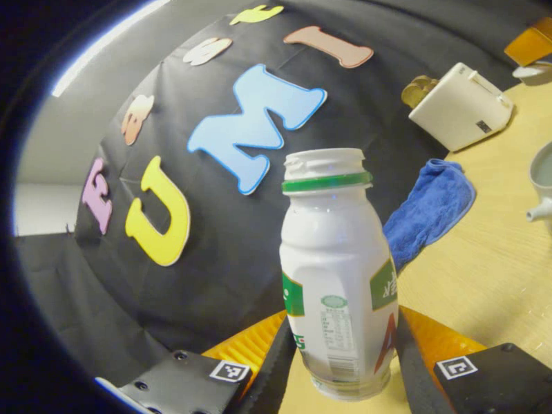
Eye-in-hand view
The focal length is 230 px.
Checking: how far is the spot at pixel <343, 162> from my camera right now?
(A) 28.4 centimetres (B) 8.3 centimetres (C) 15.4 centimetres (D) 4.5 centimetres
B
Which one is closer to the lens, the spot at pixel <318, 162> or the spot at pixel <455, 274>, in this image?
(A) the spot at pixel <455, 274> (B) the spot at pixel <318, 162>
B
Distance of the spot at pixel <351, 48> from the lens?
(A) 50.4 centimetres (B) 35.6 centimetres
A
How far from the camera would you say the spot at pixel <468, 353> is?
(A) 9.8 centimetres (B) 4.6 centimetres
B
